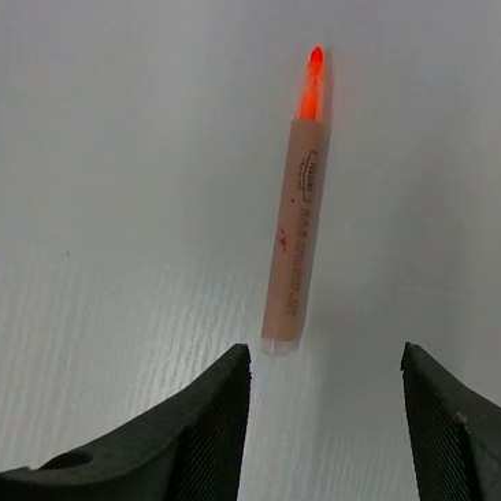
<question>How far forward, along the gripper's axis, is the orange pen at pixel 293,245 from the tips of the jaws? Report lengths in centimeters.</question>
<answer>5.0</answer>
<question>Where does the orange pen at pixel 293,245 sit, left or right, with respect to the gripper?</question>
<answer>left</answer>
